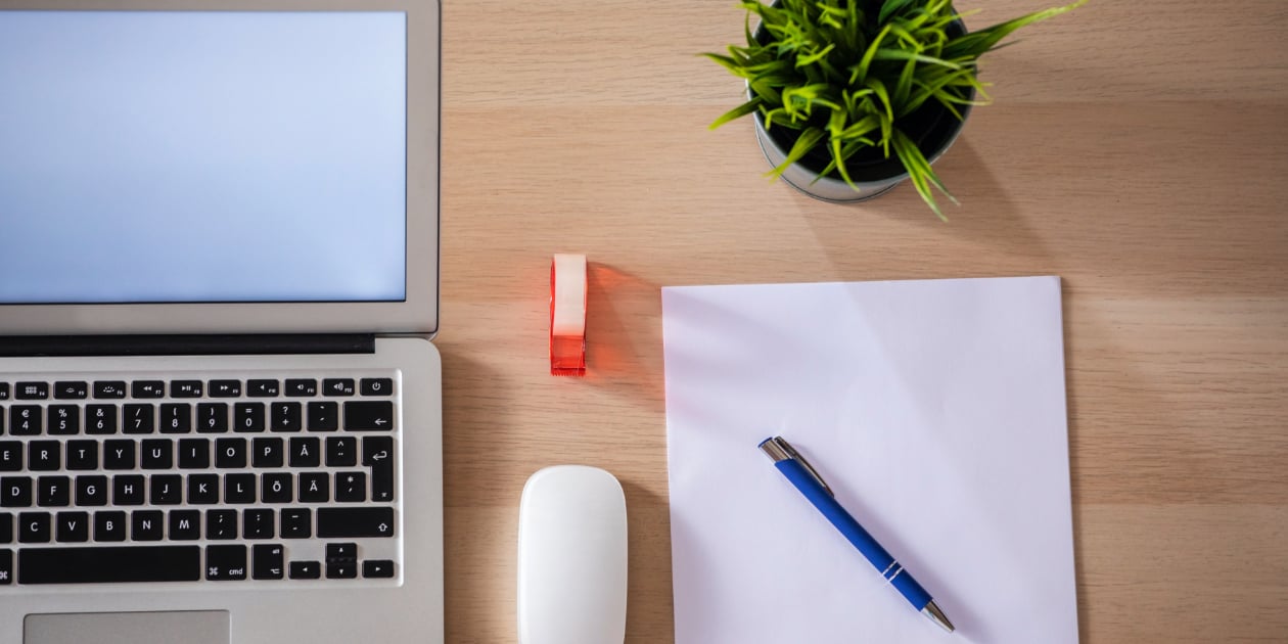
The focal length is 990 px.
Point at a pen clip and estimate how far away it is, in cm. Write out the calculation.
Location: (791, 454)
Opposite edges: (764, 440), (835, 492)
Span in the image = √((835 − 764)² + (492 − 440)²) = 88 px
Actual span ≈ 4.6 cm
Depth = focal length × actual span / span in the image = 990 × 4.6 / 88 = 51.8 cm
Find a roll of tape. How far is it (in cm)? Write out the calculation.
Location: (568, 316)
Opposite edges: (567, 375), (568, 256)
Span in the image = √((568 − 567)² + (375 − 256)²) = 119 px
Actual span ≈ 6.1 cm
Depth = focal length × actual span / span in the image = 990 × 6.1 / 119 = 50.7 cm
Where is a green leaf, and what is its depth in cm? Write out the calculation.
Location: (920, 172)
Opposite edges: (895, 130), (947, 221)
Span in the image = √((947 − 895)² + (221 − 130)²) = 105 px
Actual span ≈ 4.5 cm
Depth = focal length × actual span / span in the image = 990 × 4.5 / 105 = 42.4 cm
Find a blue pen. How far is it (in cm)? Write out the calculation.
Location: (851, 526)
Opposite edges: (766, 440), (951, 630)
Span in the image = √((951 − 766)² + (630 − 440)²) = 265 px
Actual span ≈ 13.7 cm
Depth = focal length × actual span / span in the image = 990 × 13.7 / 265 = 51.2 cm
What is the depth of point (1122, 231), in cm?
53.8
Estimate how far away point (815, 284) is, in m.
0.531
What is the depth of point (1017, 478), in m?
0.526
